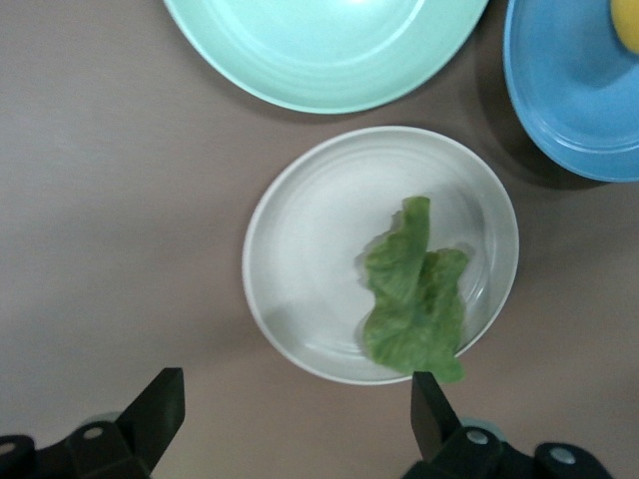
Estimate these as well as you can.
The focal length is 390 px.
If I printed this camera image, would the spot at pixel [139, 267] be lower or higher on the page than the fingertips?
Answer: higher
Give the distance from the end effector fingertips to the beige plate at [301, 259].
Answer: ~13.6 centimeters
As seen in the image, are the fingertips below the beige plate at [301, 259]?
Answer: yes
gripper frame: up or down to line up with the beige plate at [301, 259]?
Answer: up
